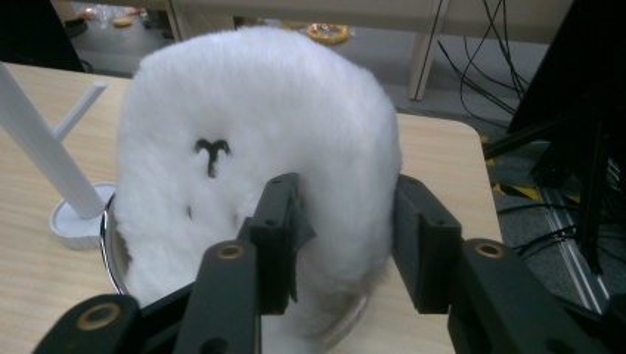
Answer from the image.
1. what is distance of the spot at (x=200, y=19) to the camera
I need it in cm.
163.8 centimeters.
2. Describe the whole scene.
A fluffy white plush object with dark stitched markings sits in a round, shiny-rimmed holder on a light wood table, with a black gripper's jaws on either side of part of it. A white stand with a round base is on the left. Behind the table are a grey floor, black cables and some yellow and black striped tape.
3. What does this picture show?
A black two-fingered gripper is reaching around a fluffy white plush object on a light wooden table.
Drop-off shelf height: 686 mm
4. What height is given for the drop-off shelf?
686 mm
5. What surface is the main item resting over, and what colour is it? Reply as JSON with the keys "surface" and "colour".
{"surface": "wooden table", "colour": "light brown"}
